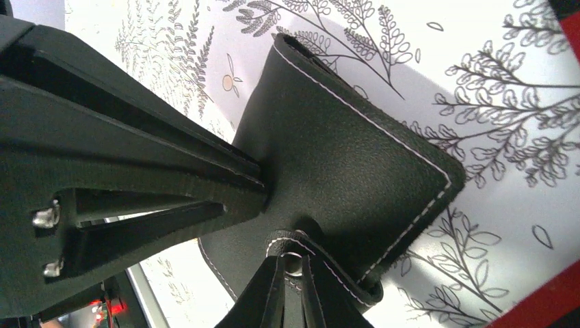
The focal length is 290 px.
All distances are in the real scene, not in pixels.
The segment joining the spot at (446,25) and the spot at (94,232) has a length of 12.2 centimetres.
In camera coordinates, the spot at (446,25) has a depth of 7.6 centimetres.
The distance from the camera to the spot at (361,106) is 8.3 centimetres.
